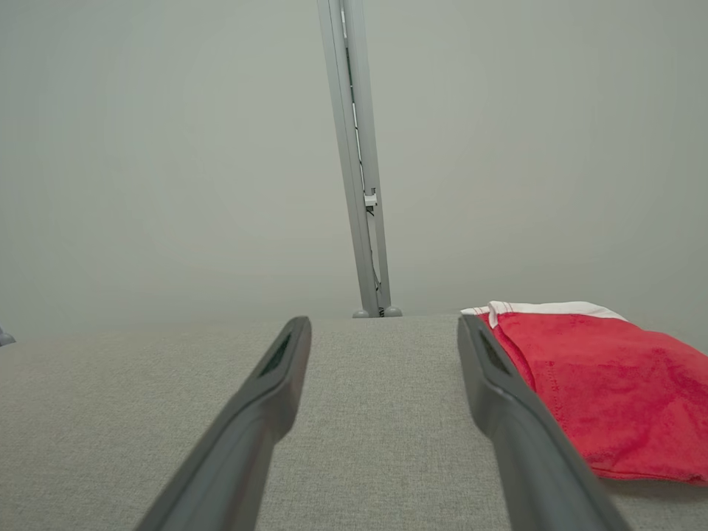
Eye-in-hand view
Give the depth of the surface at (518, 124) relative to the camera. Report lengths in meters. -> Roughly 0.618 meters.
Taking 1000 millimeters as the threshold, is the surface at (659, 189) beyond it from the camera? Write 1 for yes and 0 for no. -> 0
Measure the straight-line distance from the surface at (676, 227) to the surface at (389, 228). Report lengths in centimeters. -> They're about 53.3 centimeters apart.
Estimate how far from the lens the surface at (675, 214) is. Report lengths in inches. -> 24.2 inches from the camera.
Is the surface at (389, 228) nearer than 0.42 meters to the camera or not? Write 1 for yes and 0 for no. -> 0
